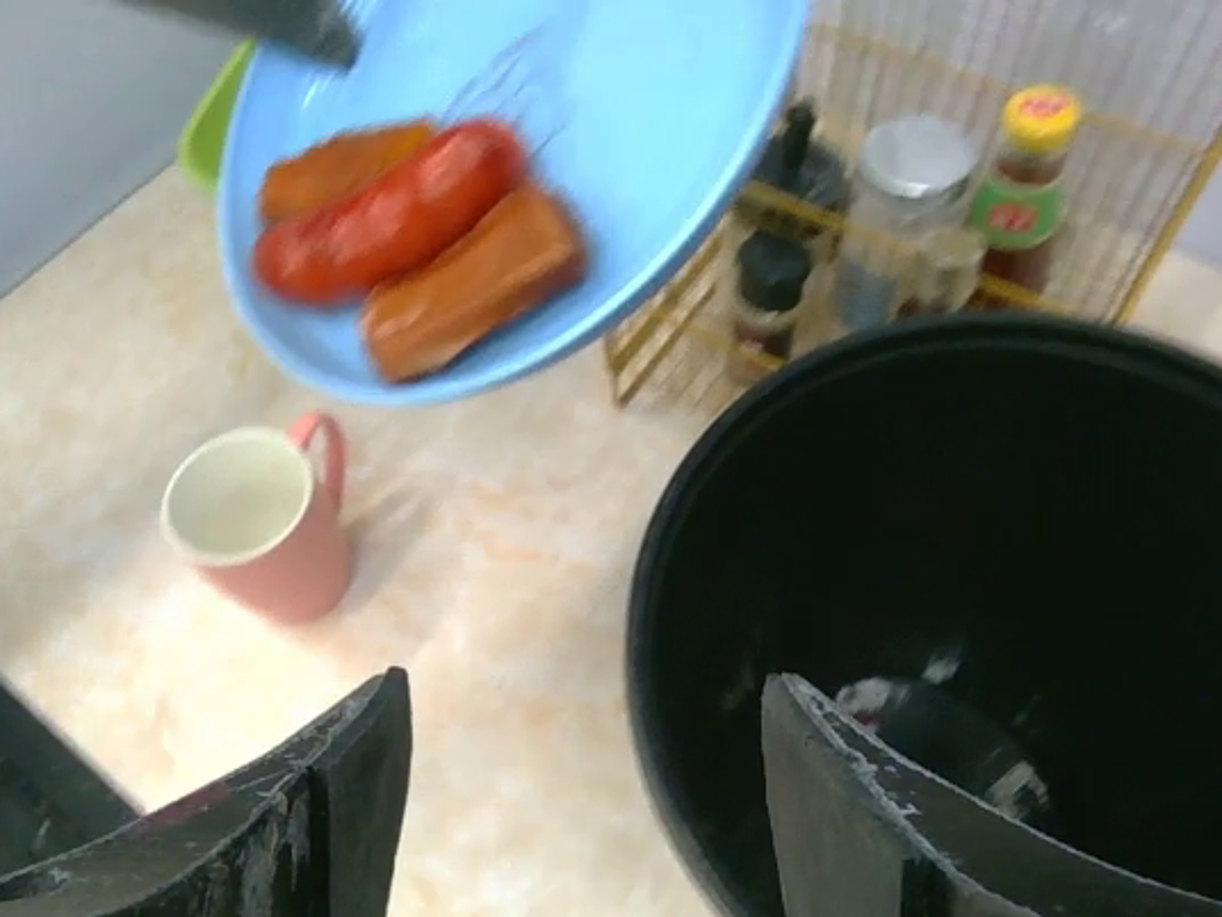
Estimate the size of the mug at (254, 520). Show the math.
Real size: about 10.5 cm
Edges: (250, 428), (260, 615)
Apparent size = sqrt((260 - 250)^2 + (615 - 428)^2) = 187 px
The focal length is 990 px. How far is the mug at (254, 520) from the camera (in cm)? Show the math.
Distance = focal length * real size / apparent size = 990 * 10.5 / 187 = 55.6 cm
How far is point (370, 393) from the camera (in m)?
0.263
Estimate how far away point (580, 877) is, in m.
0.517
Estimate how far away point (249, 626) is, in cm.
60.0
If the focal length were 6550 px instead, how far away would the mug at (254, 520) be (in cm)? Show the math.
Distance = focal length * real size / apparent size = 6550 * 10.5 / 187 = 367.8 cm
